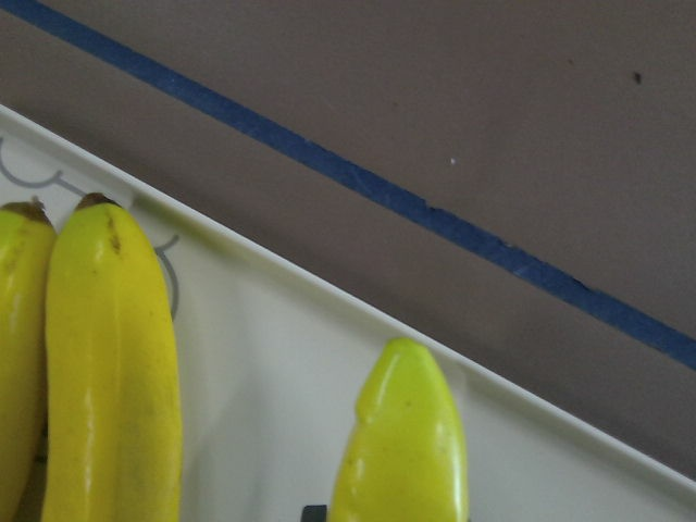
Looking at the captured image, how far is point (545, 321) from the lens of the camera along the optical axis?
186 mm

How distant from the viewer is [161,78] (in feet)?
0.676

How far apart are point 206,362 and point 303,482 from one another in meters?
0.056

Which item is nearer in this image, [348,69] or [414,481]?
[414,481]

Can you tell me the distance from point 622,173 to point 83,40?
8.79 inches

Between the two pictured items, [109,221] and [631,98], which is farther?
[631,98]

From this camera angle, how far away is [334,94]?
202 millimetres

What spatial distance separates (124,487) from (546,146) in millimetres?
185

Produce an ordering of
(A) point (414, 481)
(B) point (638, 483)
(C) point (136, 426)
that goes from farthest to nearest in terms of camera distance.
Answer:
1. (B) point (638, 483)
2. (C) point (136, 426)
3. (A) point (414, 481)

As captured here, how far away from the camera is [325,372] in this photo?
0.186 m

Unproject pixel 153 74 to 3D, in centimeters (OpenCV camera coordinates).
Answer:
(-8.0, -7.7, 20.7)

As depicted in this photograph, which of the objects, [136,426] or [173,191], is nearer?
[136,426]

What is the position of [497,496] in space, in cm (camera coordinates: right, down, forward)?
(5.2, 8.2, 17.8)

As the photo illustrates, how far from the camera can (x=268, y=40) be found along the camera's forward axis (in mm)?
206

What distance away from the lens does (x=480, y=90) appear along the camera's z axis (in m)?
0.199

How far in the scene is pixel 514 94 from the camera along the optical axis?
0.198 m

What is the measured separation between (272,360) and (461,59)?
0.139 m

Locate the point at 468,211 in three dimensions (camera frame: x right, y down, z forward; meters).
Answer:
(0.046, -0.020, 0.193)

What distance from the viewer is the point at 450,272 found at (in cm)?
19.0

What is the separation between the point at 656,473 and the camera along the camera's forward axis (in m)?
0.171

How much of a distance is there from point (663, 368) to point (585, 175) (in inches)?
2.98

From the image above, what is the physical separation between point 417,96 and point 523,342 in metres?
0.103

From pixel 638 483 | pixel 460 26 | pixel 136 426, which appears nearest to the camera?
pixel 136 426
